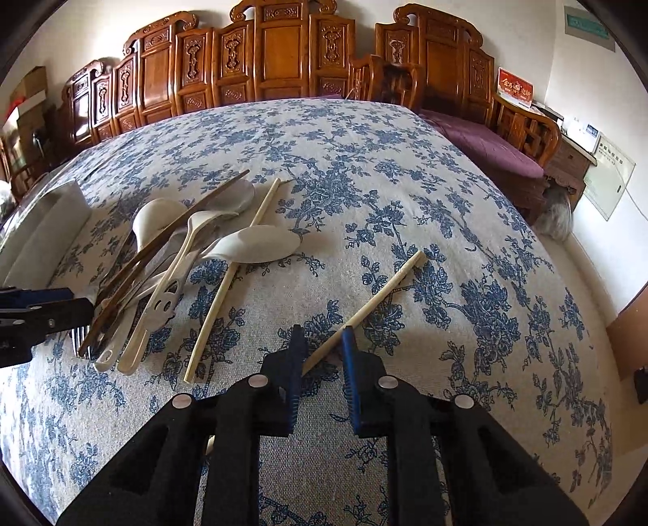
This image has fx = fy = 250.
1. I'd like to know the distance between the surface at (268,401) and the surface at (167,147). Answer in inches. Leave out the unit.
17.6
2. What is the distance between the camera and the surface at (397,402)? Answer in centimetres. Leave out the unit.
6.9
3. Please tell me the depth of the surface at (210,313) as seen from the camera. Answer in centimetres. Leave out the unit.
13.5
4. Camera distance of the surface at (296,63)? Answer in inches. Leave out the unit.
34.3
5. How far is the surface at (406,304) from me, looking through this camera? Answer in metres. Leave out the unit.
0.147
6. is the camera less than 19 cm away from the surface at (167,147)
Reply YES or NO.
NO
